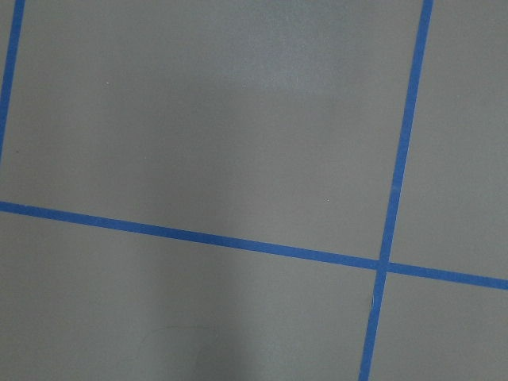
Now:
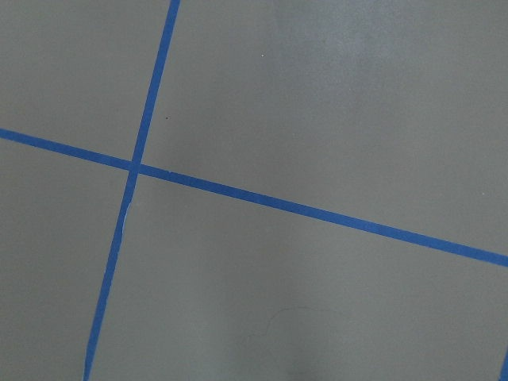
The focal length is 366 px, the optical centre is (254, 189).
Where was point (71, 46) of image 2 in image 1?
out of view
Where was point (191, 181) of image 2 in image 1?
[49, 213]
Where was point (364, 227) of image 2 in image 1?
[223, 242]
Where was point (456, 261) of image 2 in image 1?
[311, 266]
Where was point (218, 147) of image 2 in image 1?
[73, 176]
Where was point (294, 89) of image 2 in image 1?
[143, 113]
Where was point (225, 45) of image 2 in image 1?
[70, 75]
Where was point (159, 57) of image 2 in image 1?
[5, 90]
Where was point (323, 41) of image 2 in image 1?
[167, 65]
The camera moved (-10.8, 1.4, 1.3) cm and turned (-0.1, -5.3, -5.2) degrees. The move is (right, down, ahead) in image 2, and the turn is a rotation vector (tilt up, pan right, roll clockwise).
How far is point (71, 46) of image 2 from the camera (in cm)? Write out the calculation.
Match in image 1: out of view, so can't triangulate
Depth: about 38.0 cm
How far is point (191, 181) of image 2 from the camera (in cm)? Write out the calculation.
Match in image 1: (49, 213)
Lens distortion: small
Without the rotation = (49, 213) rotated by (0.1, 5.3, 5.2) degrees = (90, 195)
Parallax in x = 90 - 191 = -101 px
Pixels from centre = 90 - 254 = -164 px
Depth = (focal length * move right - pixels from centre * move ahead) / parallax = (366 * (-10.8) - (-164) * 1.3) / (-101) = (-3952.8 - (-213.2)) / (-101) = -3739.6 / (-101) = 37.0 cm
